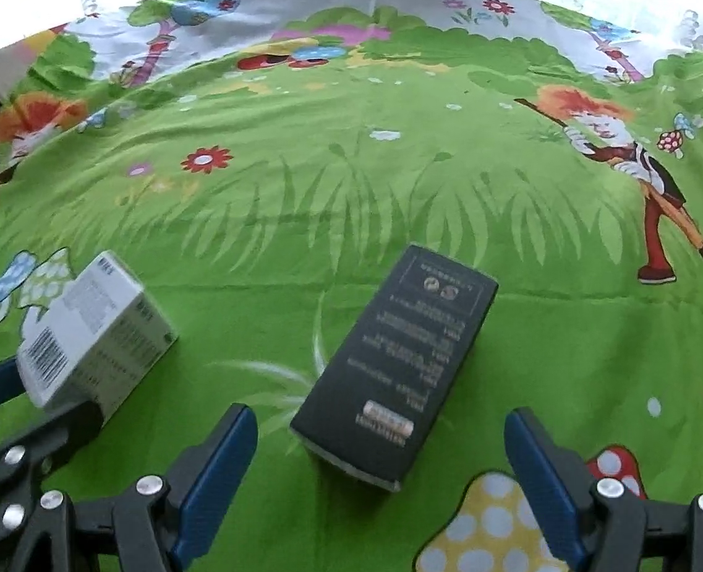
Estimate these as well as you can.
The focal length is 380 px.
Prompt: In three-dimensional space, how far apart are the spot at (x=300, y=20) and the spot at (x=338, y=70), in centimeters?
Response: 17.0cm

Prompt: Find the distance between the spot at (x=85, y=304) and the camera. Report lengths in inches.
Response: 5.2in

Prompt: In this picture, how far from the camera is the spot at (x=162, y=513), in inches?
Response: 2.6in

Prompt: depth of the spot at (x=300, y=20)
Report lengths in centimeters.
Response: 40.3cm

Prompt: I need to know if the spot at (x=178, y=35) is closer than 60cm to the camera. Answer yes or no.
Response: yes

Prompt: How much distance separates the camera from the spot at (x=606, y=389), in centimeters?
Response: 14.3cm

